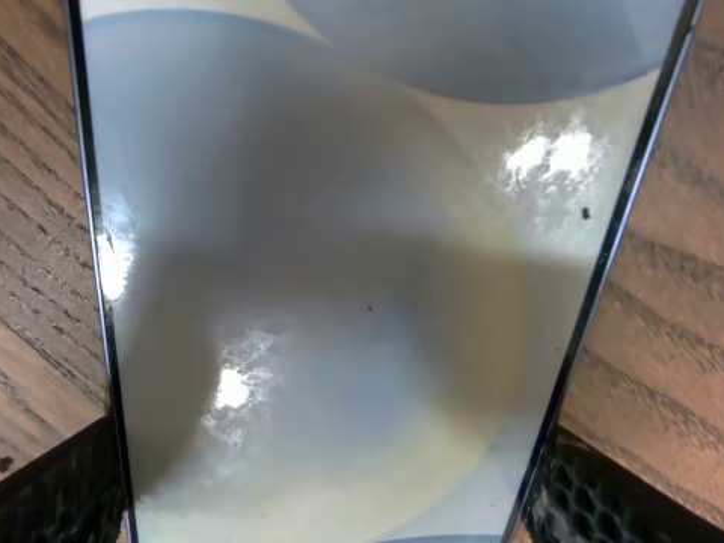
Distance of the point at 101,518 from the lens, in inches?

3.2

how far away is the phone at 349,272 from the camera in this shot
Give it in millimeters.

76

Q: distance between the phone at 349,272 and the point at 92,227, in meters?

0.043

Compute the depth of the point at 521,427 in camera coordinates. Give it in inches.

3.5

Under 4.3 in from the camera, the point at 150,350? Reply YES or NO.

YES.

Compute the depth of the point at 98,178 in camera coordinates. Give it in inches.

2.8

